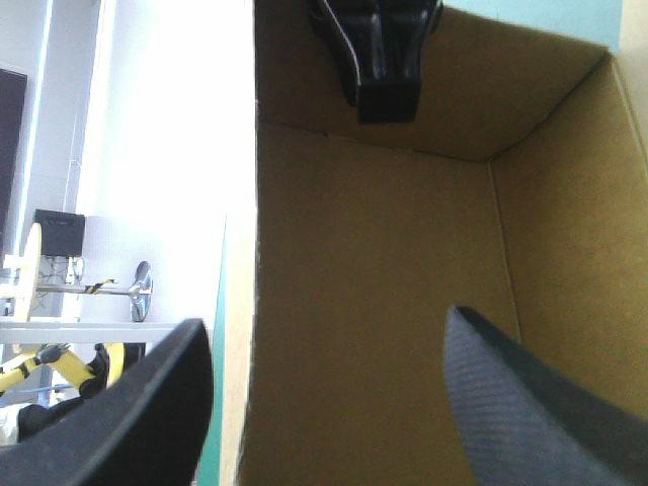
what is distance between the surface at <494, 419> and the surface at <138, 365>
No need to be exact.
66 millimetres
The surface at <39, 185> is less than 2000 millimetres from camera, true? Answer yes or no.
no
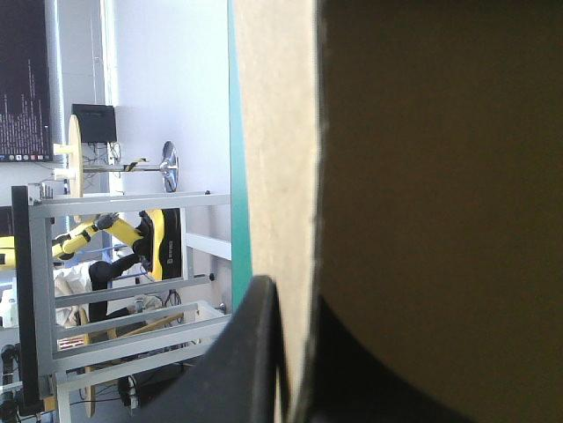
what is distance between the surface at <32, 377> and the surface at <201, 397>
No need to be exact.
1432 millimetres
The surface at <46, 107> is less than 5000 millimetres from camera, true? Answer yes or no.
yes
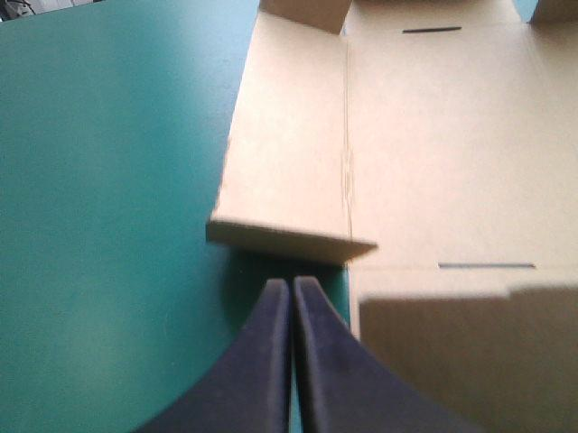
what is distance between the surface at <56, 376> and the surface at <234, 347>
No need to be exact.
243 millimetres
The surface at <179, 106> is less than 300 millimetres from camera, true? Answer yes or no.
no
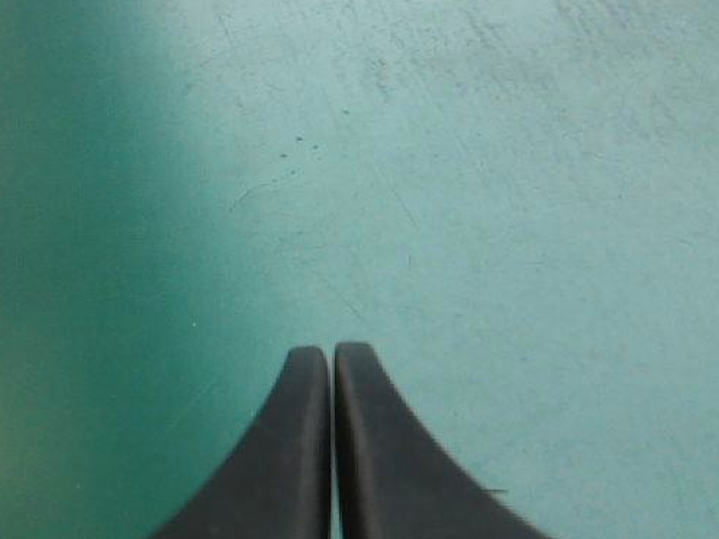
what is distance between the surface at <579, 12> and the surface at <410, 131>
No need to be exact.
135 millimetres
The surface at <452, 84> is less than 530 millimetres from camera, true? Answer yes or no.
yes
